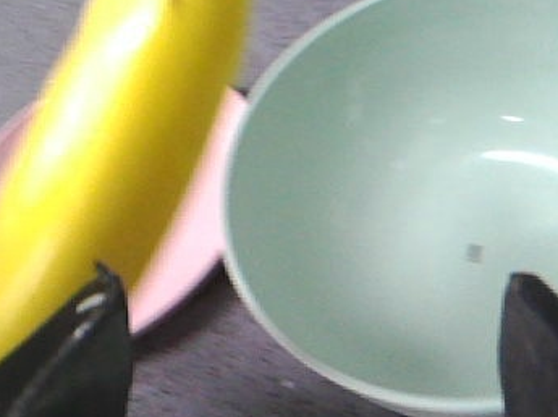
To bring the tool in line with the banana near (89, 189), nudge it left.
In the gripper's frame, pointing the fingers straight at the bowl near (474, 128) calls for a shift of 83 millimeters right and 72 millimeters down.
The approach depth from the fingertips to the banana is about 64 millimeters.
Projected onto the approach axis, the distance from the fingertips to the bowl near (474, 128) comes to 258 millimeters.
